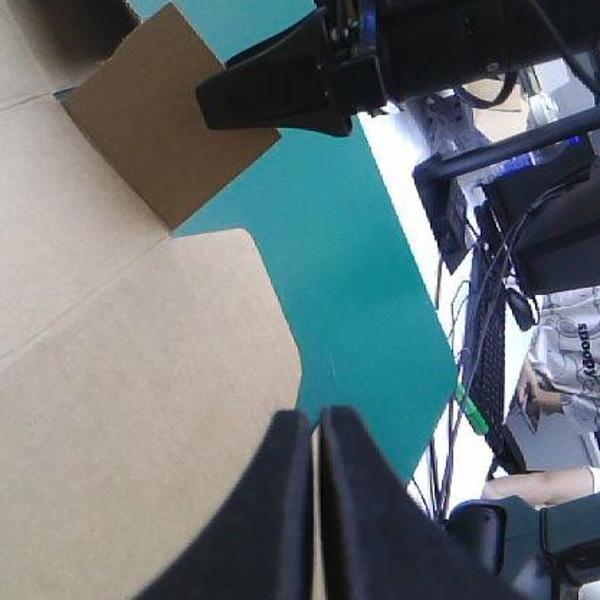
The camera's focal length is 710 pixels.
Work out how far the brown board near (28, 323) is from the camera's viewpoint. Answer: 0.333m
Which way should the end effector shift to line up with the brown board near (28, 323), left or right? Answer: left
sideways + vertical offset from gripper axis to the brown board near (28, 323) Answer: left by 0.130m; down by 0.067m
